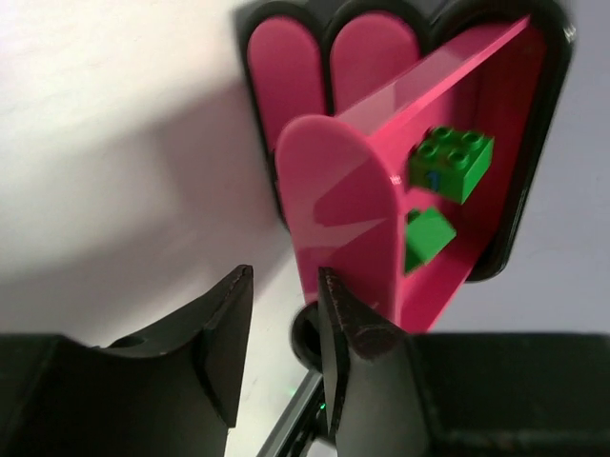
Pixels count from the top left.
The separation between the fingertips and the knob measures 2.7cm.
